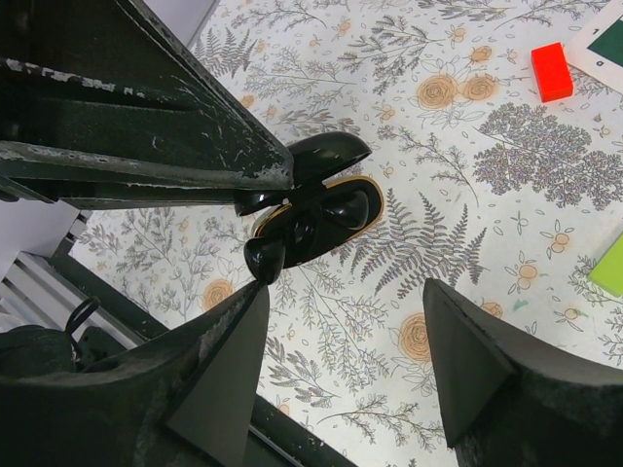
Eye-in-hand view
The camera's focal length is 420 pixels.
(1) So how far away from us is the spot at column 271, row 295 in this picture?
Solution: The camera is 416 mm from the spot at column 271, row 295.
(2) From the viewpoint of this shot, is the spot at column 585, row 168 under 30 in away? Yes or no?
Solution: yes
